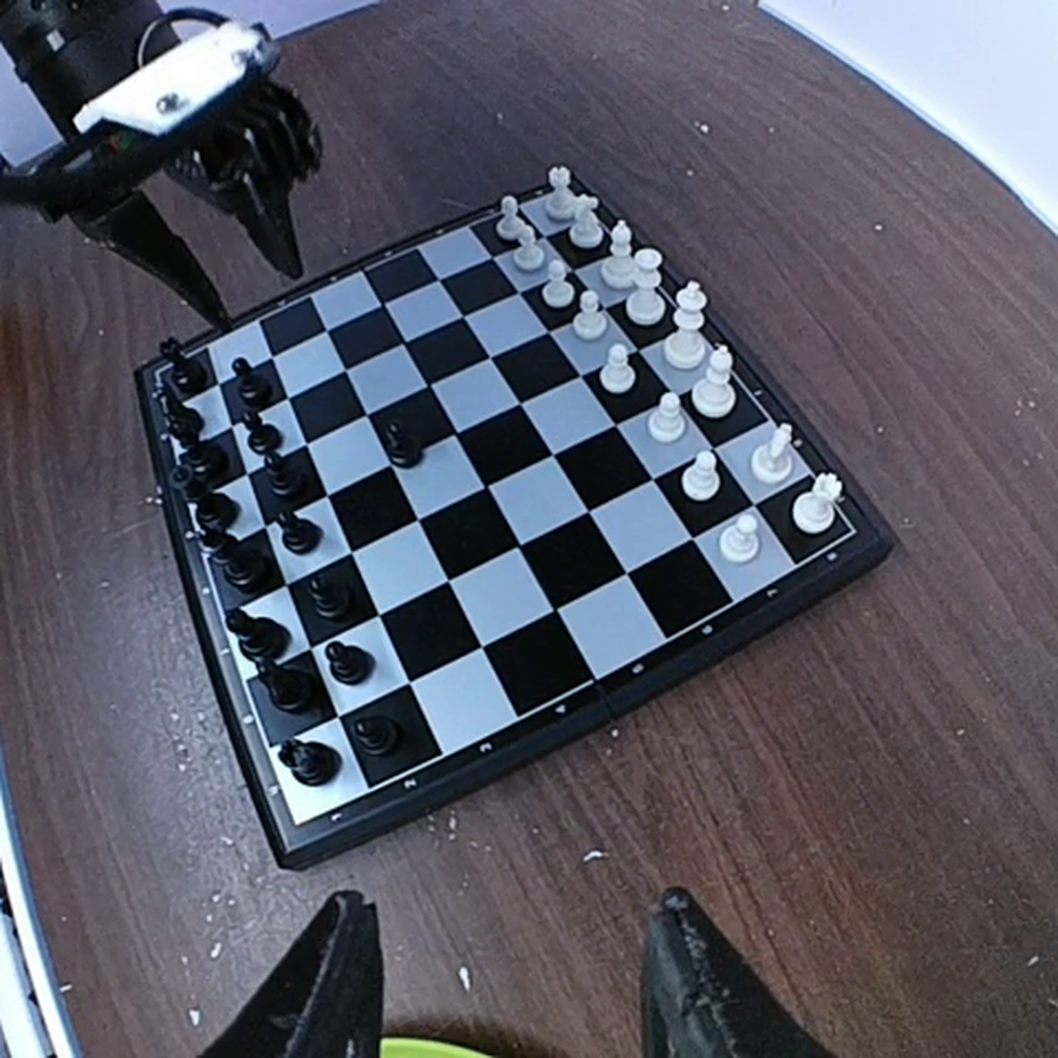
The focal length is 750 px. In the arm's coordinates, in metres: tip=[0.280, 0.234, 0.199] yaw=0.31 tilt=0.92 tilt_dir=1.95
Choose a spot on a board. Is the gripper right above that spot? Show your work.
Board: at (536, 578)
Spot straight below the gripper: (550, 907)
Gap right in the image: about -0.001 m
Gap up in the image: about 0.128 m
Image right, in the arm's axes = (cos(yaw), sin(yaw)) = (cos(0.31), sin(0.31)) = (0.952, 0.305)
Image up, in the arm's axes = (-sin(yaw), cos(yaw)) = (-0.305, 0.952)
Move = gap right * image right + gap up * image up = -0.001 * (0.952, 0.305) + 0.128 * (-0.305, 0.952) = (-0.040, 0.122) m
New position = tip + move = (0.280, 0.234) + (-0.040, 0.122) = (0.240, 0.356) m
Length of the move = sqrt((-0.040)^2 + 0.122^2) = 0.128 m
Lined up (within 0.02 m)? 0.128 >= 0.02, so no
